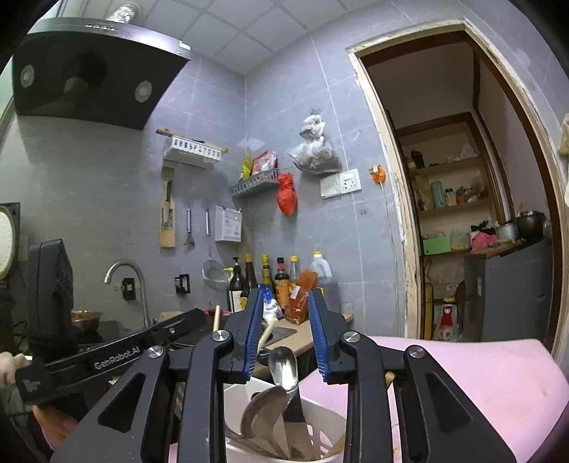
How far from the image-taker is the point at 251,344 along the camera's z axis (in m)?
0.076

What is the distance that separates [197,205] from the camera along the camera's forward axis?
92.5 cm

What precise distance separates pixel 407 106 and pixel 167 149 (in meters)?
2.064

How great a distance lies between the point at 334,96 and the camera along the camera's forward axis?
82.8cm

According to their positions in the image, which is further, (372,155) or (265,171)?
(265,171)

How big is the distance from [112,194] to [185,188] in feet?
1.103

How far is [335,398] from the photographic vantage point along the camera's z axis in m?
0.261

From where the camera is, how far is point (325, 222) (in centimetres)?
85.6

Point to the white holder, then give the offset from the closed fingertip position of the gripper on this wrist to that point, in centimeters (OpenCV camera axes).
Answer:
[320,424], offset (2.6, 9.4, -1.8)

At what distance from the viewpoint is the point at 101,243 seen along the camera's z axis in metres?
0.590

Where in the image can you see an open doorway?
[462, 213]

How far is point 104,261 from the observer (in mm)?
591

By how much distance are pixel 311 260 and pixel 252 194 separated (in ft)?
1.492

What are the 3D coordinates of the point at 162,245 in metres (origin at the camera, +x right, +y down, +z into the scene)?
(-0.472, 0.031, 0.771)

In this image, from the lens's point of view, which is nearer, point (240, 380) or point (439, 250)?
point (240, 380)

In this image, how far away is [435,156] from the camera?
1.572 meters

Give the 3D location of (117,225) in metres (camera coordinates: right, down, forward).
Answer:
(-0.615, -0.047, 0.645)

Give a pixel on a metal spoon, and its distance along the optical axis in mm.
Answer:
(284, 363), 144 mm

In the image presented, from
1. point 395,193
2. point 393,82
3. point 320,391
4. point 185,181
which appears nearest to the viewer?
point 320,391

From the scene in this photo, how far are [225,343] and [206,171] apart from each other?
103.8 cm
